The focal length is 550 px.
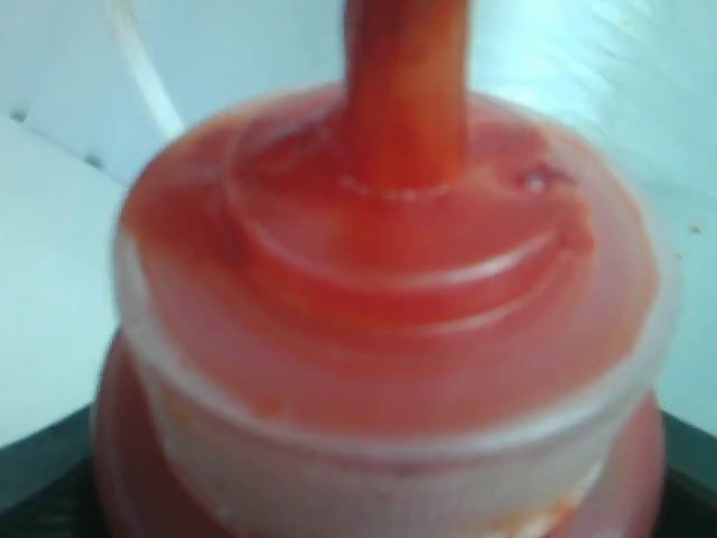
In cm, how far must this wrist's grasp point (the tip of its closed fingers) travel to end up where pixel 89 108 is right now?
65.5

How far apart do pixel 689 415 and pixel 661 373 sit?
0.036 meters

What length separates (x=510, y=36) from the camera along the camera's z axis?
278mm

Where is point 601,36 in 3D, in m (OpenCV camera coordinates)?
(0.114, -0.099, 0.260)

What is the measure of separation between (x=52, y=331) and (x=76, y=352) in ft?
0.123

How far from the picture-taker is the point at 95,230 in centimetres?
61.2

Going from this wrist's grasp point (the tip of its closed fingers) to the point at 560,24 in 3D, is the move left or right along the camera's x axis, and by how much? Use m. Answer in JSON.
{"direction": "right", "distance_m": 0.096}

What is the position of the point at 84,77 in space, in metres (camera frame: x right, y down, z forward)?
(-0.310, -0.195, 0.634)

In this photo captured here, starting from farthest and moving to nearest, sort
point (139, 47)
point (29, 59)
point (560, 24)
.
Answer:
1. point (29, 59)
2. point (139, 47)
3. point (560, 24)

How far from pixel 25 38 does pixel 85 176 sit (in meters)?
0.175

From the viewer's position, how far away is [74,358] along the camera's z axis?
1.512ft

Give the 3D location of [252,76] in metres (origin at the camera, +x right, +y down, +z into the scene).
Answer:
(-0.089, -0.147, 0.471)

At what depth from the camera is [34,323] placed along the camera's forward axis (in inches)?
19.20

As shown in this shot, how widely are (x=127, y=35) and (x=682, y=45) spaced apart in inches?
19.61

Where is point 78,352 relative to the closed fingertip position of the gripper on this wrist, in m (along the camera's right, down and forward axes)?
(-0.234, 0.053, 0.346)

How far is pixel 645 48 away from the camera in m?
0.252

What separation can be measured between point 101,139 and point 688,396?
64.9cm

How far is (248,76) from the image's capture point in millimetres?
474

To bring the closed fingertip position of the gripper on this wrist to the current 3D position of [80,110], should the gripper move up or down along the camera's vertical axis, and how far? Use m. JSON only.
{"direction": "up", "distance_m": 0.200}

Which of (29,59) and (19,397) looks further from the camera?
(29,59)

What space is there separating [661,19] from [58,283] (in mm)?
527

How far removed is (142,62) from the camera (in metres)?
0.557

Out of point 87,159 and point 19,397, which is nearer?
point 19,397

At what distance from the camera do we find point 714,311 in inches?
13.55

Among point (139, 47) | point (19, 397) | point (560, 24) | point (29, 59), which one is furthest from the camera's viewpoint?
point (29, 59)

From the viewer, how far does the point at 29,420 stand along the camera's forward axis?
1.331 ft

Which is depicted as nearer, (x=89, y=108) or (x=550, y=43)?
(x=550, y=43)
